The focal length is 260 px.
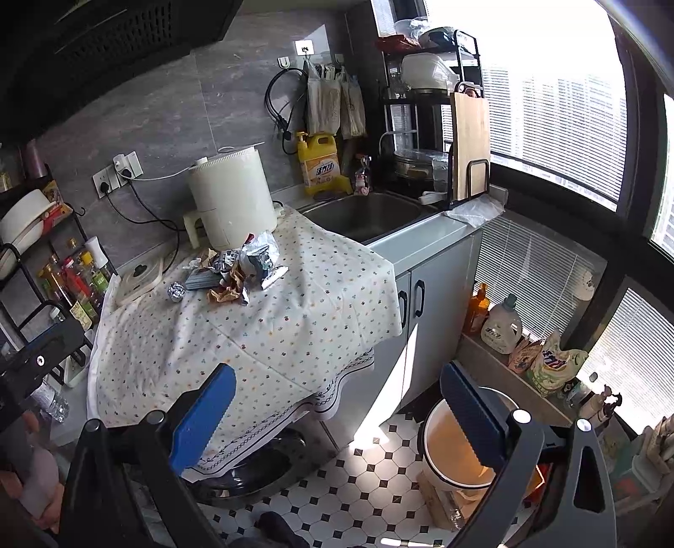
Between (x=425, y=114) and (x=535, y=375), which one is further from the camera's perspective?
(x=425, y=114)

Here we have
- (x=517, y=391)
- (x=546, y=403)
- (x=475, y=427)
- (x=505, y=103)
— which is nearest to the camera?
(x=475, y=427)

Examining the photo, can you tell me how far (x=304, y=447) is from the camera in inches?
28.05

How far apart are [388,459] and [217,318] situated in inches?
38.80

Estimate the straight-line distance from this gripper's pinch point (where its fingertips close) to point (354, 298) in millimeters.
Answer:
355

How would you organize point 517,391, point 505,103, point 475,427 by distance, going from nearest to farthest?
point 475,427 → point 505,103 → point 517,391

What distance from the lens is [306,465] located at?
2.868ft

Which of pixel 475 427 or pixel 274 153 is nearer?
pixel 475 427

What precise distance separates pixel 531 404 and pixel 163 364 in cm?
118.9

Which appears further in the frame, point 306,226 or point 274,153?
point 274,153

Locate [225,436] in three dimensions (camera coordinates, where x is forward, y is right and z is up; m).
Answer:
(0.444, -0.235, -0.310)

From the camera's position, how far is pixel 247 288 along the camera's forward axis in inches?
20.45

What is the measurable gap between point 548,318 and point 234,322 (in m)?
0.99

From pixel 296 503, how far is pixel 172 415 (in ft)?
3.91

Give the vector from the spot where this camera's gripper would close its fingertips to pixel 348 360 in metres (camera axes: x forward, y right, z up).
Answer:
(0.412, 0.023, -0.117)

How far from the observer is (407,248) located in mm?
553

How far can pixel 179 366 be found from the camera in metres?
0.37

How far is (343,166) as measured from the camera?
0.92 metres

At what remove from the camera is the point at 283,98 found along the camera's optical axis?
0.71 m

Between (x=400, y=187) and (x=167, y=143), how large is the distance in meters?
0.78

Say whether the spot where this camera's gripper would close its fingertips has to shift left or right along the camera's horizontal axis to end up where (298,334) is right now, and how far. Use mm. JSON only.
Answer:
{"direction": "left", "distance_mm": 69}

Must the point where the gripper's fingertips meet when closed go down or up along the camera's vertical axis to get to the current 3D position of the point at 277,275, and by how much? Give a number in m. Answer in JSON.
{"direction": "up", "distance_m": 0.065}

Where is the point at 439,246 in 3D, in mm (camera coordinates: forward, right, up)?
(574, 244, 99)

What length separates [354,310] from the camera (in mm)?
492

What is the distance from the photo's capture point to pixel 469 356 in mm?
1000

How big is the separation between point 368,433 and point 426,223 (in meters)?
0.93

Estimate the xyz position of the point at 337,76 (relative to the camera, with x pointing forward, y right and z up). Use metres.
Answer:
(0.690, 0.001, 0.753)
